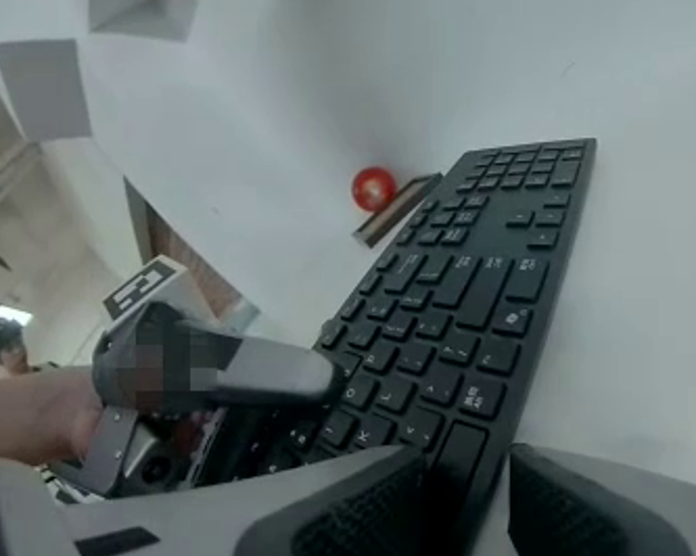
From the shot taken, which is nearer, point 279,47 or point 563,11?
point 563,11

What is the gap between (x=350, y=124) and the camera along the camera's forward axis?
0.556 meters

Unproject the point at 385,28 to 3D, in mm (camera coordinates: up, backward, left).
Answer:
(353, -388, -29)

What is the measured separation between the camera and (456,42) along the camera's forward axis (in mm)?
343

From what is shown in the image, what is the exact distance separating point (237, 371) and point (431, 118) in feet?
1.466

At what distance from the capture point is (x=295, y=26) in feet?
1.545

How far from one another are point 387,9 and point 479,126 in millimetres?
212

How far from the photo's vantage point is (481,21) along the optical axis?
304 mm

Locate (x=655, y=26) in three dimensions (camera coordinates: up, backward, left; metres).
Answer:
(0.282, -0.175, -0.293)

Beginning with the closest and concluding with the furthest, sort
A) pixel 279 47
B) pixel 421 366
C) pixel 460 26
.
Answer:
pixel 421 366 < pixel 460 26 < pixel 279 47

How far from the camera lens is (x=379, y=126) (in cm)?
52.1

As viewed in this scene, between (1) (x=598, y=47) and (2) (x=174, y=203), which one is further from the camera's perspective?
(2) (x=174, y=203)

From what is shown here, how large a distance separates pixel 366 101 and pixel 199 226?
55.9 cm

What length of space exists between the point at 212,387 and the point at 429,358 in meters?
0.104

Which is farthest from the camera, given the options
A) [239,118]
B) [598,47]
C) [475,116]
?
[239,118]

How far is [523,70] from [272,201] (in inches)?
22.81

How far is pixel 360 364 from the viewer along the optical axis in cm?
15.2

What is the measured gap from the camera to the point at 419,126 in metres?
0.473

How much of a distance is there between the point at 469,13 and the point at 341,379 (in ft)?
1.410

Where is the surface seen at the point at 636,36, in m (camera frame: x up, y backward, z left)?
(0.276, -0.197, -0.283)

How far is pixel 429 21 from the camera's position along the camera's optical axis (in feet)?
1.132

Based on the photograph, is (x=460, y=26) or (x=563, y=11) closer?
(x=563, y=11)

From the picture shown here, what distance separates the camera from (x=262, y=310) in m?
1.111
